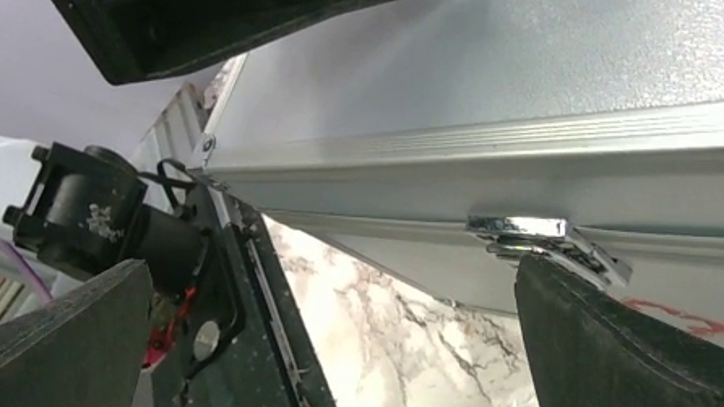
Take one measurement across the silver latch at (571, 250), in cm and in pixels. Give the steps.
Real span ≈ 4.3 cm
Edges: (466, 222), (631, 267)
Span in the image = sqrt((631 - 466)^2 + (267 - 222)^2) = 171 px
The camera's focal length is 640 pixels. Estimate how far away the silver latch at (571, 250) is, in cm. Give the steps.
Depth = focal length * real span / span in the image = 640 * 4.3 / 171 = 16.1 cm
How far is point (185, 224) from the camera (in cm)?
51.7
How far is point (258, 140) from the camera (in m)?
0.202
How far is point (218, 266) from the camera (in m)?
0.498
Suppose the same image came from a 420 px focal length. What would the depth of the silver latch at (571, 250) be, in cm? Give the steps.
Depth = focal length * real span / span in the image = 420 * 4.3 / 171 = 10.6 cm
